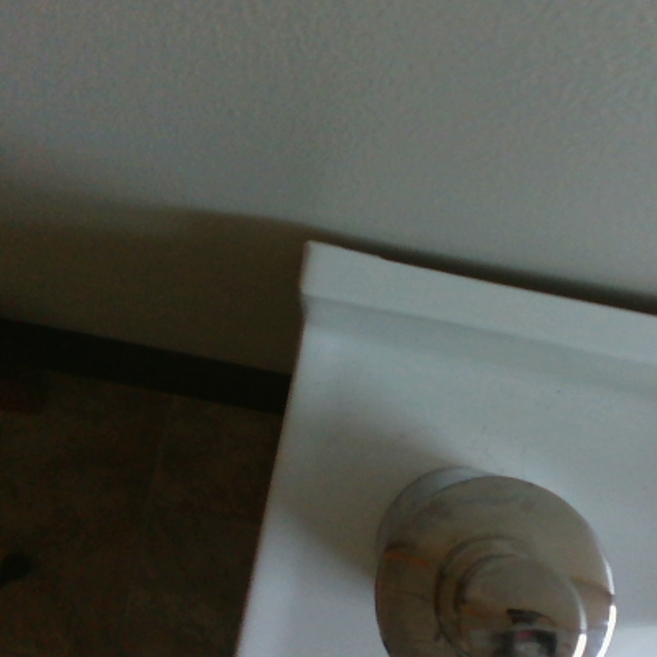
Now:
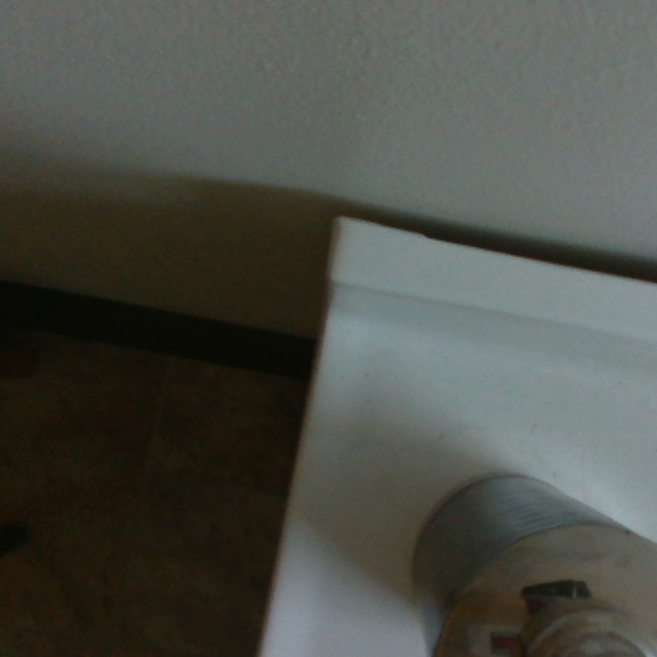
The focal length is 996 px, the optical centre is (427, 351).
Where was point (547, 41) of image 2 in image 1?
[450, 93]
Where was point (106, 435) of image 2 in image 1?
[110, 468]
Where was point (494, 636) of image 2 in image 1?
[420, 564]
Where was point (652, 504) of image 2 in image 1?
[588, 497]
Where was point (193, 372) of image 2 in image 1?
[196, 409]
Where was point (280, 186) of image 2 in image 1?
[265, 215]
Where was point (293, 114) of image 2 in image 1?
[270, 150]
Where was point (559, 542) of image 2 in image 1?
[475, 492]
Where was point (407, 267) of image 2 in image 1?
[370, 282]
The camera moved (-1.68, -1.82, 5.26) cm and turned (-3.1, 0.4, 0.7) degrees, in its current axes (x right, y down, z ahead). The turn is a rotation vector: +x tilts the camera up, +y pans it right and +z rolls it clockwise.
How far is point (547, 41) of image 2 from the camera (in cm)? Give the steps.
Same point in image 1: (450, 93)
Lens distortion: small
With the camera's turn undone = (450, 93) rotated by (3.1, -0.4, -0.7) degrees = (440, 34)
Shift in x = 440 − 547 = -107 px
Pixels from centre = 440 − 427 = 13 px
Depth = (focal length × move right − pixels from centre × move ahead) / shift = (996 × (-1.68) − 13 × 5.26) / (-107) = (-1673.28 − 68.38) / (-107) = -1741.66 / (-107) = 16.3 cm
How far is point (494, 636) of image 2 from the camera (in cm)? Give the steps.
Same point in image 1: (420, 564)
Lens distortion: small
With the camera's turn undone = (420, 564) rotated by (3.1, -0.4, -0.7) degrees = (415, 508)
Shift in y = 508 − 636 = -128 px
Pixels from centre = 508 − 351 = 157 px
Depth = (focal length × move down − pixels from centre × move ahead) / shift = (996 × (-1.82) − 157 × 5.26) / (-128) = (-1812.72 − 825.82) / (-128) = -2638.54 / (-128) = 20.6 cm
